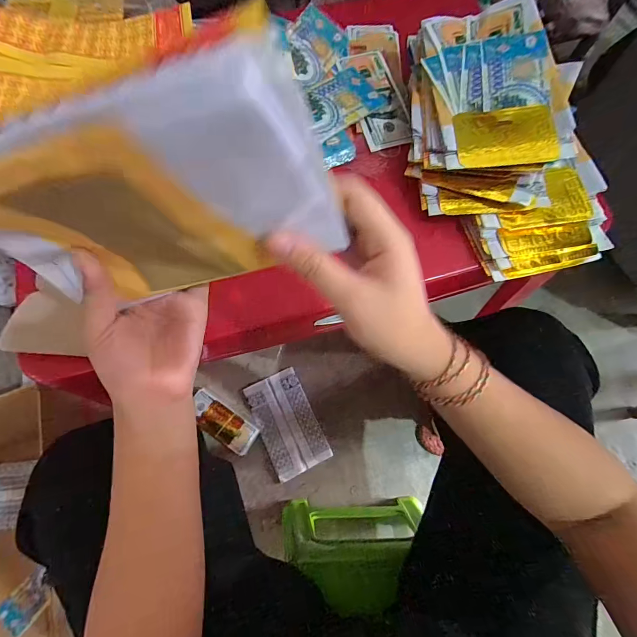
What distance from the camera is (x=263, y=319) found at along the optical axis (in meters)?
0.382

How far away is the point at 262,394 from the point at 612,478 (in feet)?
2.144

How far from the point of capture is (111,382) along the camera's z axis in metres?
0.249

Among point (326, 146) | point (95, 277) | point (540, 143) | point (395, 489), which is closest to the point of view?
point (95, 277)

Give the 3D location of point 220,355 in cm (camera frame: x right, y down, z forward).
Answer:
(-10.4, 3.9, 36.9)

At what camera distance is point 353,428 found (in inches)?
31.11

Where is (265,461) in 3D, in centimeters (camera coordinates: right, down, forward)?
(-11.7, 31.2, 77.2)

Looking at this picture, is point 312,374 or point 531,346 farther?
point 312,374

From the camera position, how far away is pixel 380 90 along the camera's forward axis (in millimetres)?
424

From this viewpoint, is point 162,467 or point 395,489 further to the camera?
point 395,489

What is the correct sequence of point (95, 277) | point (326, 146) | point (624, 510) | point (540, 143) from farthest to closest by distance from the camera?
point (326, 146), point (540, 143), point (624, 510), point (95, 277)

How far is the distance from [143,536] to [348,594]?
33.5 cm

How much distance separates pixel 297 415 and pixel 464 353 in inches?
24.25

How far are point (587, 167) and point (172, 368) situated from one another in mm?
449

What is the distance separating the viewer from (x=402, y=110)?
1.389ft

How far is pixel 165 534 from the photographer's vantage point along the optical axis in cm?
26.2

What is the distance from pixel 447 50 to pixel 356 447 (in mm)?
714

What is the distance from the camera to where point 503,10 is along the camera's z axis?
38.4cm

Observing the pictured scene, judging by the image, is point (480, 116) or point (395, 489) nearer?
point (480, 116)

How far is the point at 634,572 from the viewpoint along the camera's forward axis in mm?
250

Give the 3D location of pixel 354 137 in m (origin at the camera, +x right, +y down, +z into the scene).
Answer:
(0.043, -0.221, 0.417)

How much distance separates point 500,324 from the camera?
16.79 inches

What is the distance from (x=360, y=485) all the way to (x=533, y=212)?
0.634 metres
